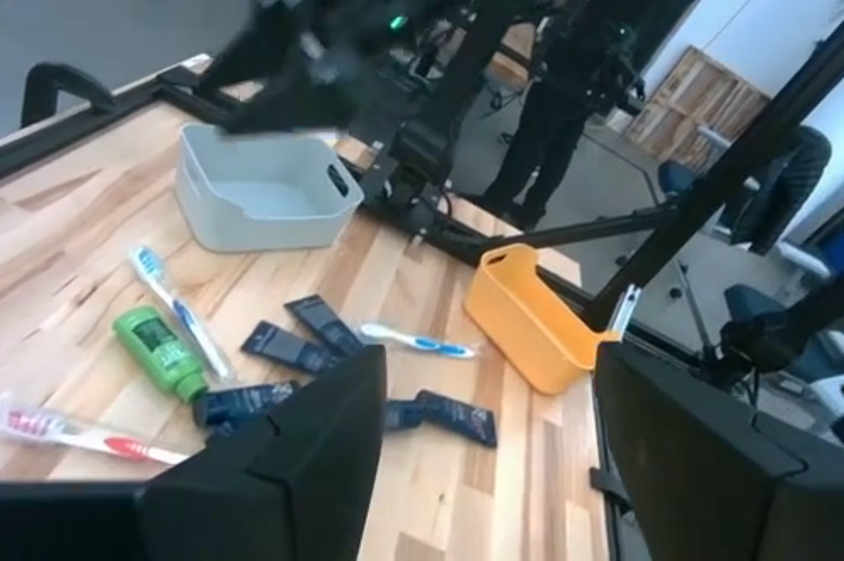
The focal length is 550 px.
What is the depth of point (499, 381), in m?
0.698
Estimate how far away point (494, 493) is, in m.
0.570
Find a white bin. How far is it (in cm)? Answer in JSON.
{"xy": [268, 192], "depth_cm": 73.6}
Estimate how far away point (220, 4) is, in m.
3.269
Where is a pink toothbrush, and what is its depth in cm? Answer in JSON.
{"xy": [29, 424], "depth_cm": 39.3}
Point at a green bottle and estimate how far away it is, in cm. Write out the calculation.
Location: (162, 354)
Edge pixels: (125, 312), (198, 396)
Apparent span = sqrt((198 - 125)^2 + (396 - 312)^2) = 111 px
Physical span ≈ 10.0 cm
Distance from the camera = focal length * physical span / apparent span = 550 * 10.0 / 111 = 49.5 cm
